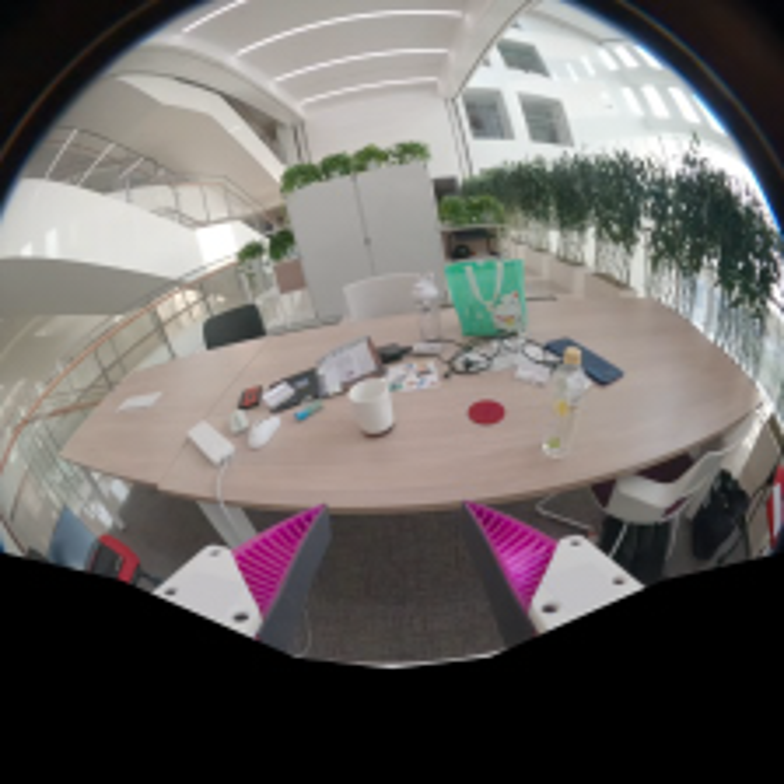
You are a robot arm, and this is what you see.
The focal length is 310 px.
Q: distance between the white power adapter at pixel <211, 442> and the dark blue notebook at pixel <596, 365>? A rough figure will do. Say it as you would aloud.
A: One thousand one hundred twelve millimetres.
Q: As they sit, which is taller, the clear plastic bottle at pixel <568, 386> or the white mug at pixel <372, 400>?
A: The clear plastic bottle.
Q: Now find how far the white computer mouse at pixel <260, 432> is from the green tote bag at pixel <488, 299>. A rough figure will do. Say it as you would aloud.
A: Eight hundred millimetres.
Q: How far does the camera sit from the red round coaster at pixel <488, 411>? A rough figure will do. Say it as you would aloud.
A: Six hundred ninety-seven millimetres.
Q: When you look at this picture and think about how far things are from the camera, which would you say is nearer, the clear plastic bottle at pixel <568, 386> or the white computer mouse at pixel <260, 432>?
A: The clear plastic bottle.
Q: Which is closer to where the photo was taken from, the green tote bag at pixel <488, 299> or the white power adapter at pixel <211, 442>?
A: The white power adapter.
